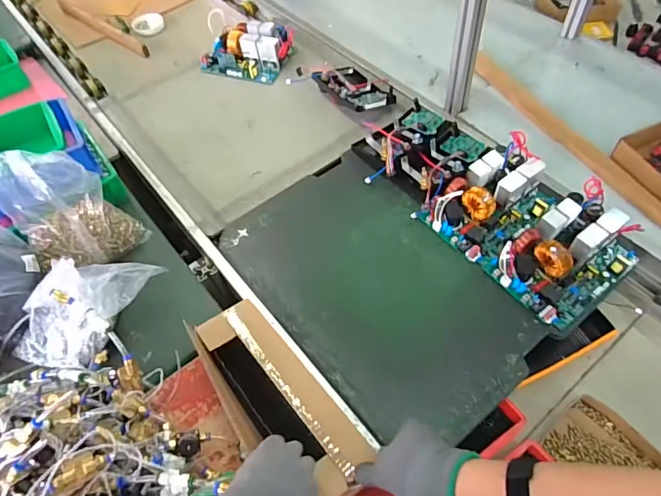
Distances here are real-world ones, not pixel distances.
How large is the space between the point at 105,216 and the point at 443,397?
0.69 m

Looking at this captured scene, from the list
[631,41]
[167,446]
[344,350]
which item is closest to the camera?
[167,446]

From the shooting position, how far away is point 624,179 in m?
0.83

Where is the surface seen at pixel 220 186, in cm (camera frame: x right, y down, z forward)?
(-23.6, -13.0, 96.8)

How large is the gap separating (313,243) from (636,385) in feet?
2.23

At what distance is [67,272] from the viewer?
2.196ft

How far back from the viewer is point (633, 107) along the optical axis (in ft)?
3.31

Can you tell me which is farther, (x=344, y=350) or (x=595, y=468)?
(x=344, y=350)

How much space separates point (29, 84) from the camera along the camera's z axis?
1306 millimetres

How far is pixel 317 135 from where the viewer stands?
103.4 centimetres

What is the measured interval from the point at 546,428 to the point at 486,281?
0.26 metres

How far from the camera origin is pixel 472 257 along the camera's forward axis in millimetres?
781

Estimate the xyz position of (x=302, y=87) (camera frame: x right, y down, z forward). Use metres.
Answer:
(-0.067, -0.392, 1.103)

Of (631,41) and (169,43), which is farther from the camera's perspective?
(169,43)

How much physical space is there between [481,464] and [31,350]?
2.427 feet

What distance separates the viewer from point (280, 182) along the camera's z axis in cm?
96.0

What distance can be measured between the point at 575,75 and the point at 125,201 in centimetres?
111.1

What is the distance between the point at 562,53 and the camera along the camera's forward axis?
111.6cm

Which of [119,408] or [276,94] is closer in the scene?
[119,408]

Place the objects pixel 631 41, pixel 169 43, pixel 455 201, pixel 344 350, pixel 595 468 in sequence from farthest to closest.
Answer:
1. pixel 169 43
2. pixel 631 41
3. pixel 455 201
4. pixel 344 350
5. pixel 595 468

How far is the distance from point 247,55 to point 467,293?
85.5 centimetres

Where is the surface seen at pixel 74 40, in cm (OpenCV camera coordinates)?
(-79.1, -63.9, 144.2)

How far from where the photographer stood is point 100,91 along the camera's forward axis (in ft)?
4.07
